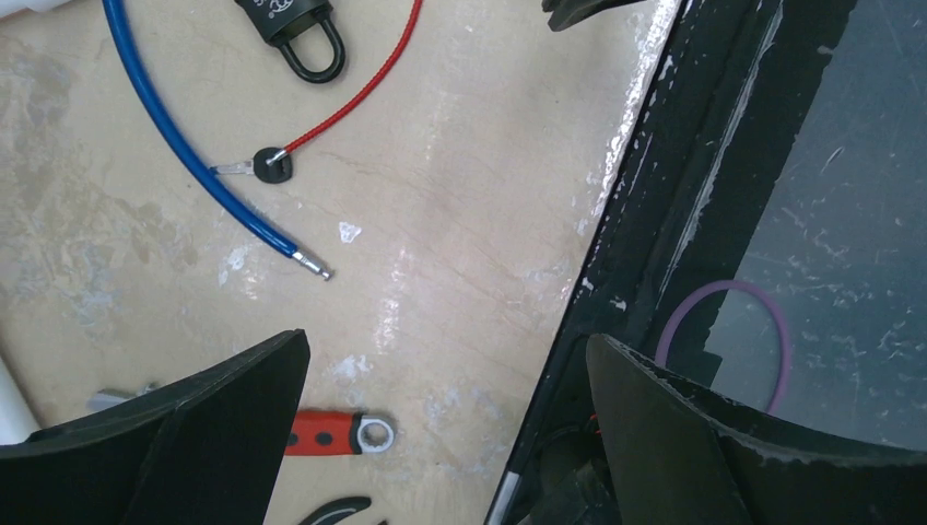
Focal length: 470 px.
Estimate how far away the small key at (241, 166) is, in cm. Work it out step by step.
True size ≈ 6.2 cm
Endpoints: (213, 166), (292, 166)
Size in the image = 292 − 213 = 79 px
Depth = focal length × true size / size in the image = 470 × 6.2 / 79 = 36.9 cm
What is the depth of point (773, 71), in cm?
33.5
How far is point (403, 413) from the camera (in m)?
0.384
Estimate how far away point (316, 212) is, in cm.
35.8
